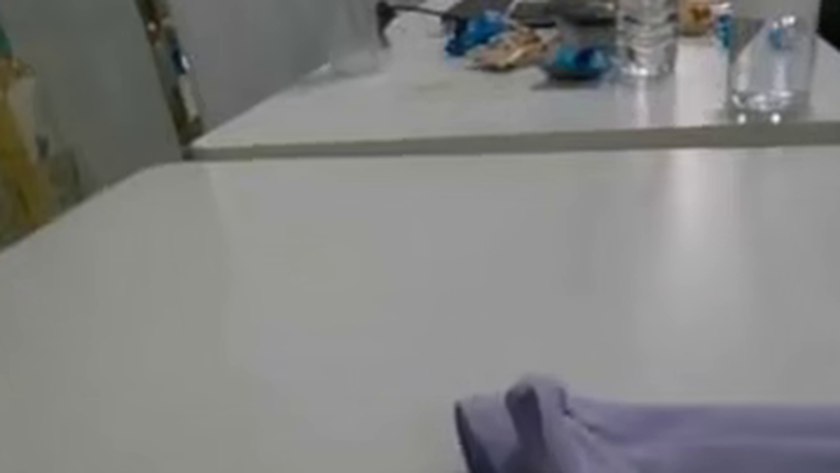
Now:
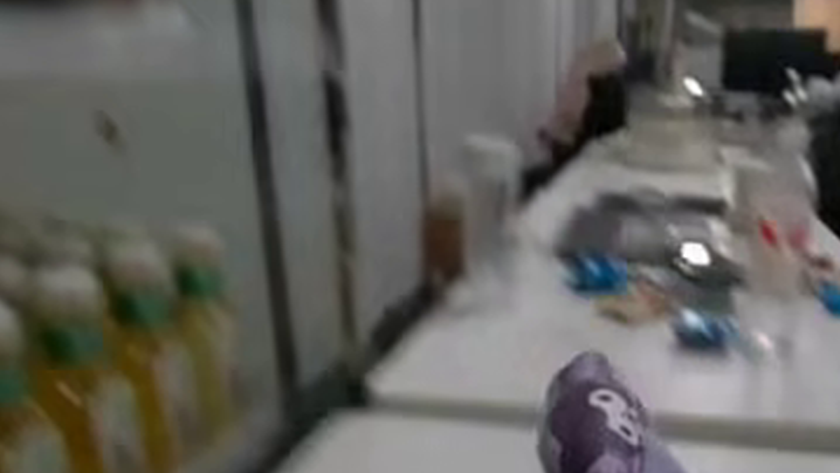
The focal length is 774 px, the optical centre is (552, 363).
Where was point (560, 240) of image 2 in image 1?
[448, 12]
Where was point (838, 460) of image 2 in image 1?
[686, 153]
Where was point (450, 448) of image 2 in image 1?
[261, 182]
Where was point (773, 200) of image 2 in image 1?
out of view
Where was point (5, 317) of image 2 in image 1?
out of view
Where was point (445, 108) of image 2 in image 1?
out of view
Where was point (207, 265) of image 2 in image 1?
out of view
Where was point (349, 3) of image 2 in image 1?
out of view
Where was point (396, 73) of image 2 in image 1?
out of view
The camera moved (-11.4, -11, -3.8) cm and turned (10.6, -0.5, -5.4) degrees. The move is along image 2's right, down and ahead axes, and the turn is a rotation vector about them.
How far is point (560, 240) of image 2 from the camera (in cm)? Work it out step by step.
In image 1: (448, 12)
Lens distortion: small
With the camera's turn undone = (448, 12) rotated by (-10.6, 0.5, 5.4) degrees = (486, 166)
Shift in x = 486 − 560 = -74 px
Pixels from centre = 486 − 552 = -66 px
Depth = (focal length × move right − pixels from centre × move ahead) ÷ shift = (774 × (-11.4) − (-66) × (-3.8)) ÷ (-74) = (-8823.6 − 250.8) ÷ (-74) = -9074.4 ÷ (-74) = 122.6 cm
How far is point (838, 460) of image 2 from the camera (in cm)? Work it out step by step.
In image 1: (686, 153)
Lens distortion: small
With the camera's turn undone = (686, 153) rotated by (-10.6, 0.5, 5.4) degrees = (701, 314)
Shift in y = 314 − 460 = -146 px
Pixels from centre = 314 − 363 = -49 px
Depth = (focal length × move down − pixels from centre × move ahead) ÷ shift = (774 × (-11) − (-49) × (-3.8)) ÷ (-146) = (-8514 − 186.2) ÷ (-146) = -8700.2 ÷ (-146) = 59.6 cm
